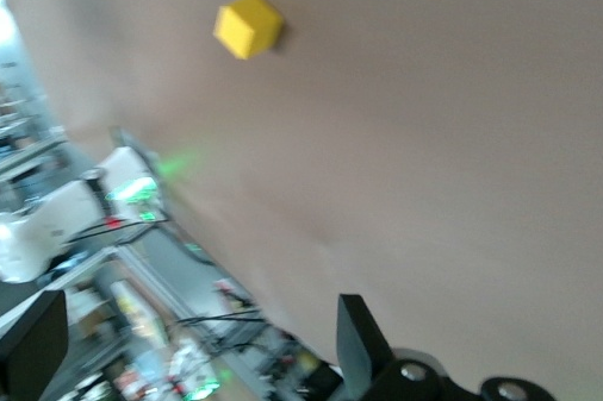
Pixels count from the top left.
Q: For a two-finger grasp, how wide is the block near x=249, y=24 in inches? Round it. Don't use digits.
A: Three inches
